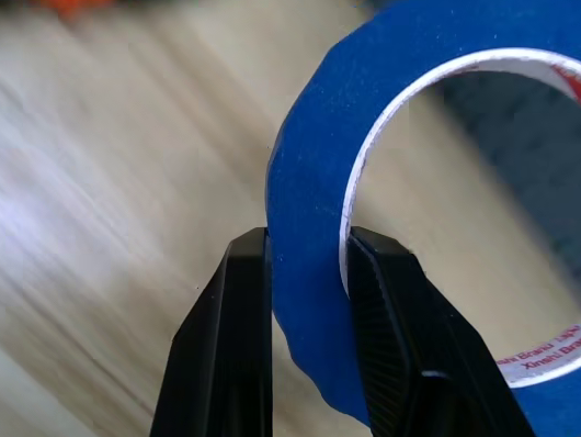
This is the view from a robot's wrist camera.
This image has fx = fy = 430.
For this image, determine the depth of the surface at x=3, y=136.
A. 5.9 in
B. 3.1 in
A.

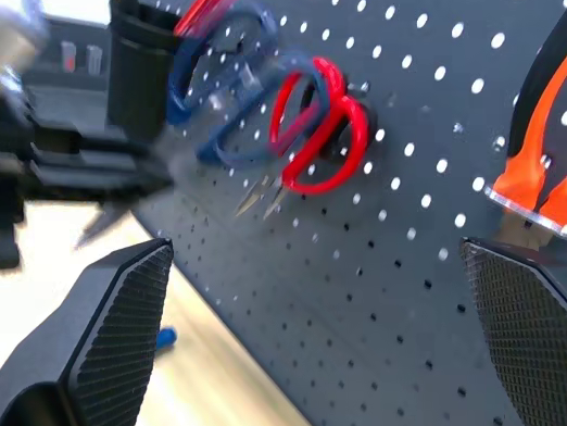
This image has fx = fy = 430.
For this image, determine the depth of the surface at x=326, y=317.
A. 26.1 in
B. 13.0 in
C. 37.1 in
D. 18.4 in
B.

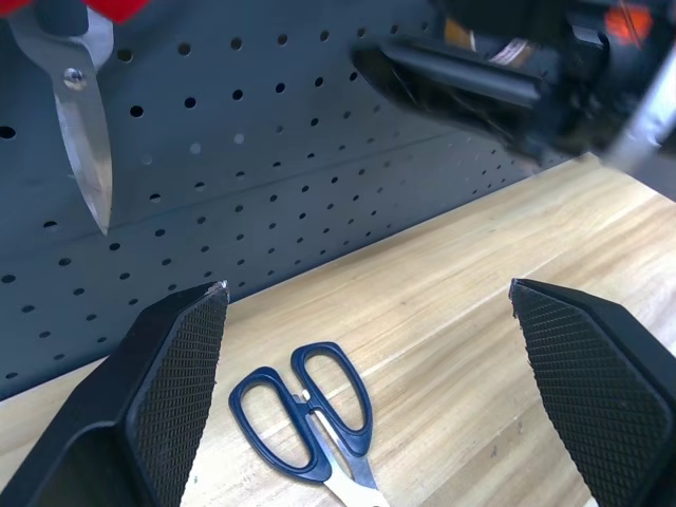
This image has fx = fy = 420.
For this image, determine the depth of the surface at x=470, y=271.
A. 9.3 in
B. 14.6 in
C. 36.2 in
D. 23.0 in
B.

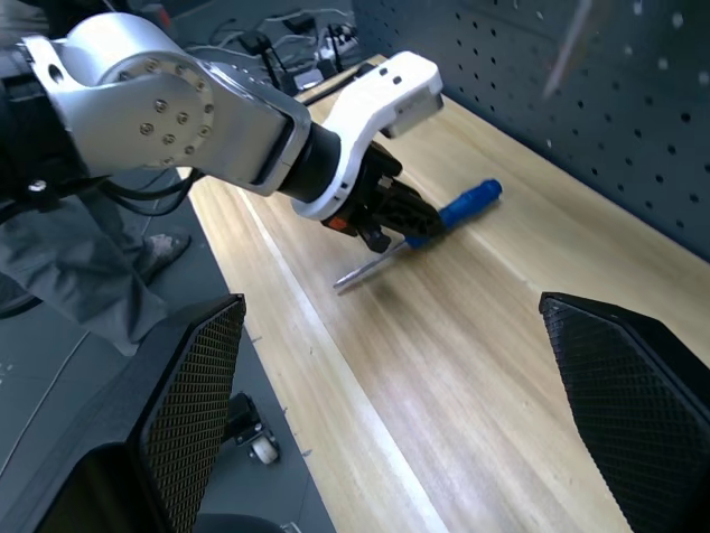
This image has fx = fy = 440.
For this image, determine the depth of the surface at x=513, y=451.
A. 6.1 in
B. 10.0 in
B.

